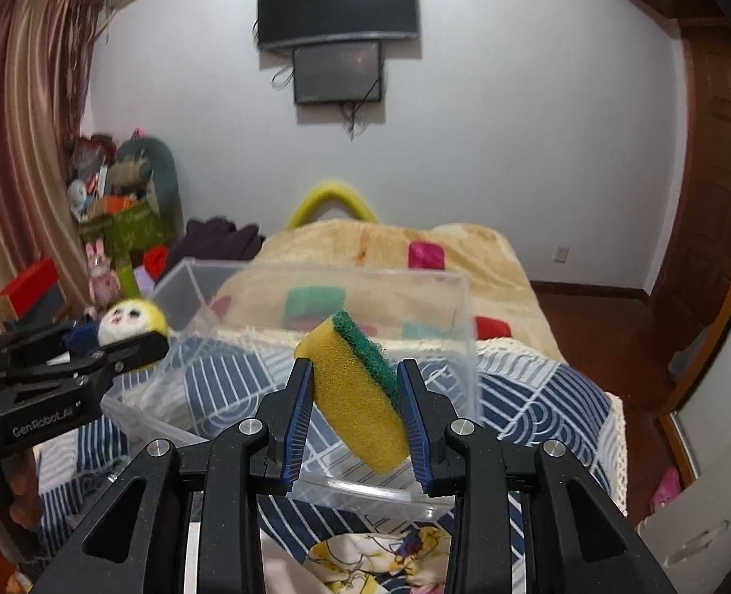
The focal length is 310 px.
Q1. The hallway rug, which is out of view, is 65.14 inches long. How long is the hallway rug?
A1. The hallway rug is 65.14 inches long.

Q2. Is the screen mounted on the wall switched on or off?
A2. Switched off

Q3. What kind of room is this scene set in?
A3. It is set in a bedroom with a bed against a pale wall.

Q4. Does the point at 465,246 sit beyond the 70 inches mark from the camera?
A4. No.

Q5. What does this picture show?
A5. A black two-jawed gripper holds up a sponge in front of a clear plastic bin in a bedroom, with another gripper at the left near a small plush toy.

